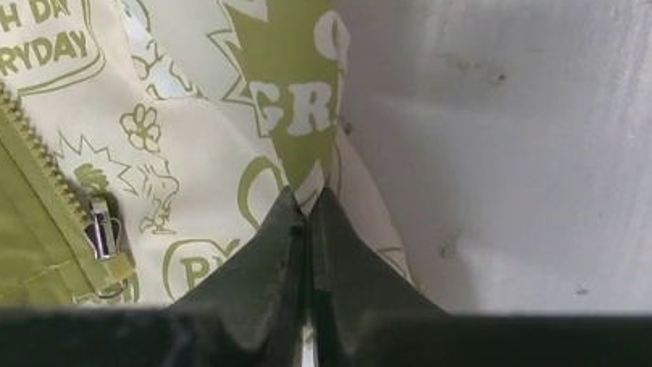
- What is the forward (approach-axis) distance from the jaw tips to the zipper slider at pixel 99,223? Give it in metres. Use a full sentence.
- Looking down the gripper's axis, the fingertips are behind the zipper slider at pixel 99,223 by 0.018 metres.
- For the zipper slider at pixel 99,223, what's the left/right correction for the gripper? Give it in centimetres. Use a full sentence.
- The side-to-side move that centers the gripper on the zipper slider at pixel 99,223 is 6.5 centimetres to the left.
